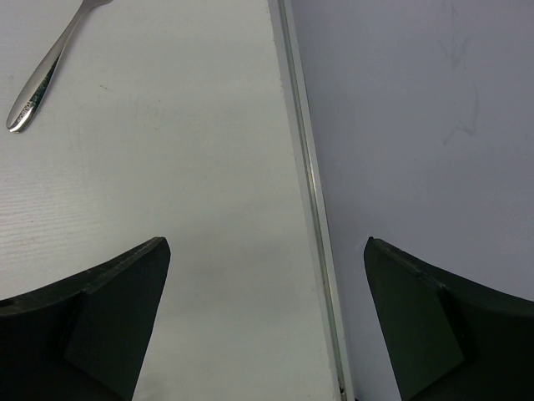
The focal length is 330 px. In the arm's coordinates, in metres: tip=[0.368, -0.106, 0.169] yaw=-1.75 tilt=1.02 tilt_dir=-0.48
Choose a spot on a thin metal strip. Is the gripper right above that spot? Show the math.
Thin metal strip: pixel (308, 185)
Where the gripper would land: (187, 238)
Offset right in the image ≈ 0.141 m
Offset up in the image ≈ 0.059 m
Image right, in the arm's axes = (cos(yaw), sin(yaw)) = (cos(-1.75), sin(-1.75)) = (-0.178, -0.984)
Image up, in the arm's axes = (-sin(yaw), cos(yaw)) = (0.984, -0.178)
Move = offset right × image right + offset up × image up = 0.141 × (-0.178, -0.984) + 0.059 × (0.984, -0.178) = (0.033, -0.149) m
New position = tip + move = (0.368, -0.106) + (0.033, -0.149) = (0.401, -0.255) m
Distance to move = √(0.033² + (-0.149)²) = 0.153 m
Lined up (within 0.02 m)? 0.153 ≥ 0.02, so no
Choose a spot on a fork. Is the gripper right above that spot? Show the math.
Fork: pixel (46, 70)
Where the gripper would land: (187, 238)
Offset right in the image ≈ -0.119 m
Offset up in the image ≈ 0.138 m
Image right, in the arm's axes = (cos(yaw), sin(yaw)) = (cos(-1.75), sin(-1.75)) = (-0.178, -0.984)
Image up, in the arm's axes = (-sin(yaw), cos(yaw)) = (0.984, -0.178)
Move = offset right × image right + offset up × image up = -0.119 × (-0.178, -0.984) + 0.138 × (0.984, -0.178) = (0.157, 0.093) m
New position = tip + move = (0.368, -0.106) + (0.157, 0.093) = (0.525, -0.013) m
Distance to move = √(0.157² + 0.093²) = 0.182 m
Lined up (within 0.02 m)? 0.182 ≥ 0.02, so no
